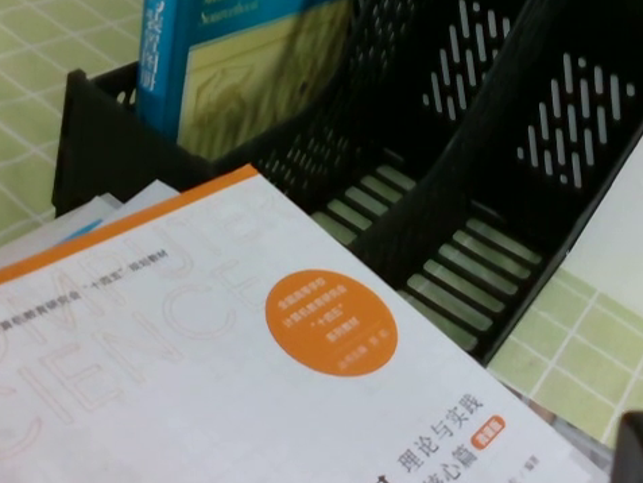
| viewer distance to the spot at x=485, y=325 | 0.510 m |
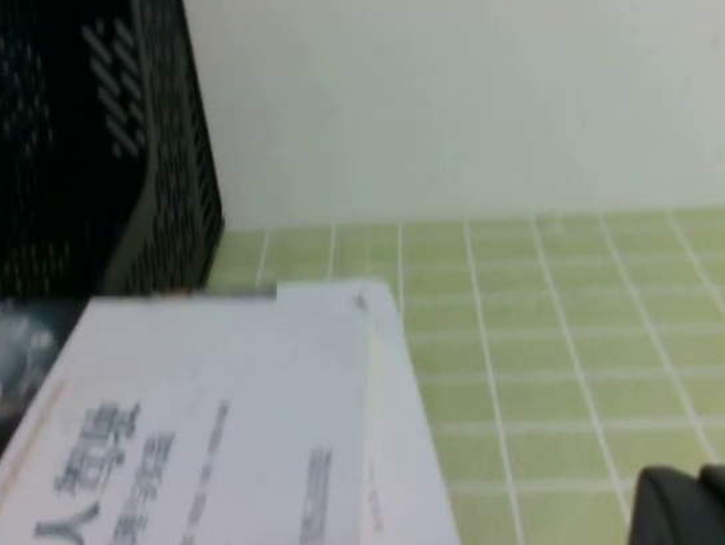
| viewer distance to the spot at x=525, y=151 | 0.558 m |
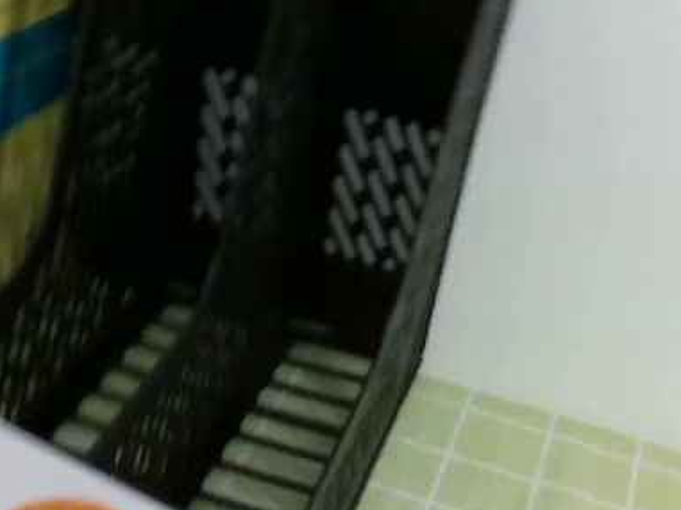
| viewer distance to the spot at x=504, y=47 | 0.510 m |
